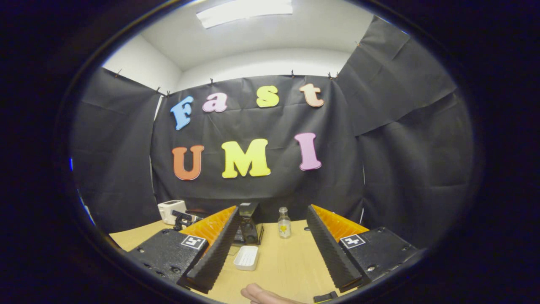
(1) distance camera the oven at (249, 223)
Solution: Looks like 48.1 cm.
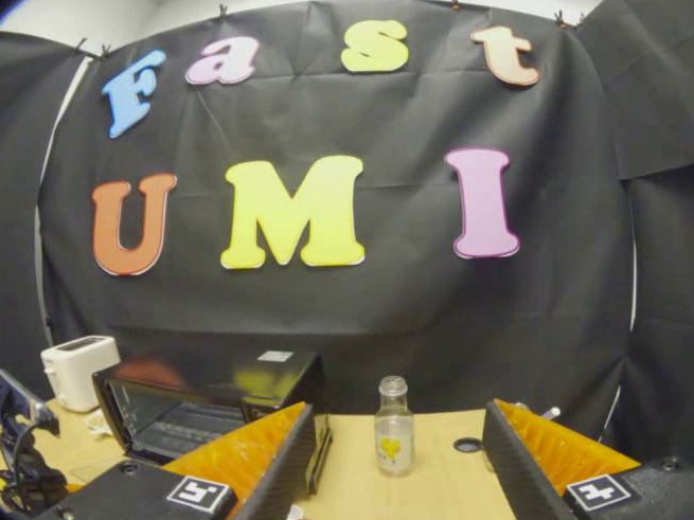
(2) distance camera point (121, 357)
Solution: Looks like 78.4 cm.
